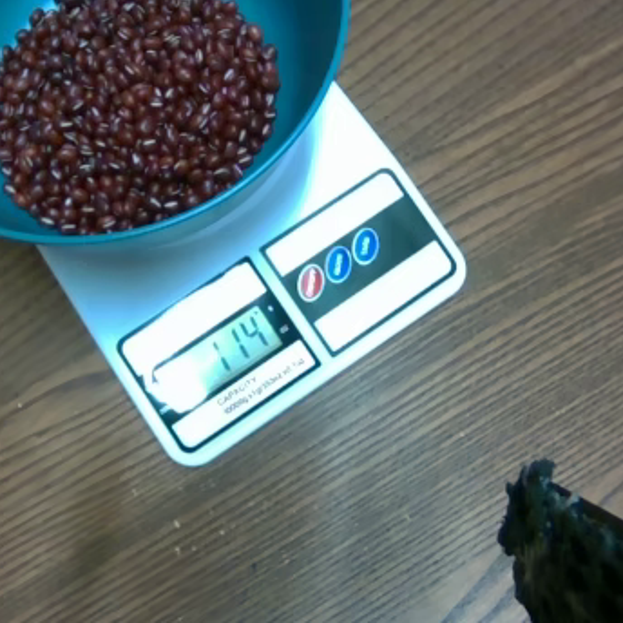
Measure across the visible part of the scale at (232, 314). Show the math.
Real size ≈ 15.1 cm
Edges: (109, 365), (404, 174)
Size in the image = √((404 − 109)² + (365 − 174)²) = 351 px
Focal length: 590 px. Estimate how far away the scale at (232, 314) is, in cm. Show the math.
Depth = focal length × real size / size in the image = 590 × 15.1 / 351 = 25.4 cm
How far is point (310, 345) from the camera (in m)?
0.25
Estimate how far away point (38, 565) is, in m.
0.25
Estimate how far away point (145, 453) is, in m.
0.26
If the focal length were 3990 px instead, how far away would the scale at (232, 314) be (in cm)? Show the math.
Depth = focal length × real size / size in the image = 3990 × 15.1 / 351 = 171.6 cm
